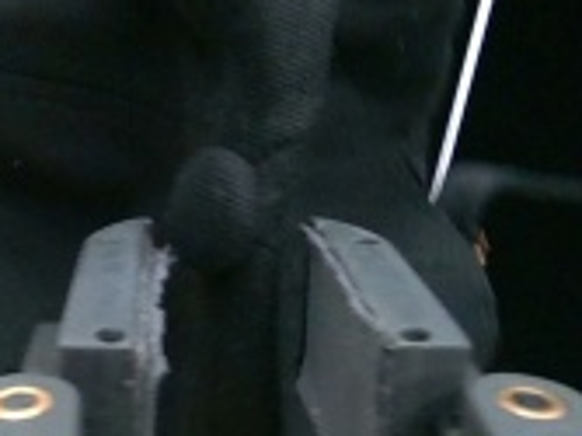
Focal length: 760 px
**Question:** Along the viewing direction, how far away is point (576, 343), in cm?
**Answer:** 124.4 centimetres.

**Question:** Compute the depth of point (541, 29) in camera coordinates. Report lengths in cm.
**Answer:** 118.6 centimetres.

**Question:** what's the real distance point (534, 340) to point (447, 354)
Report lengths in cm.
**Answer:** 126.4 centimetres.

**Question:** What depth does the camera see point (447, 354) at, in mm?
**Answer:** 80 millimetres.

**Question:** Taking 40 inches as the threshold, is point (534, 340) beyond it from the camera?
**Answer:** Yep.

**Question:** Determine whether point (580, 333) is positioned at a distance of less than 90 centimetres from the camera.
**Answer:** Nope.

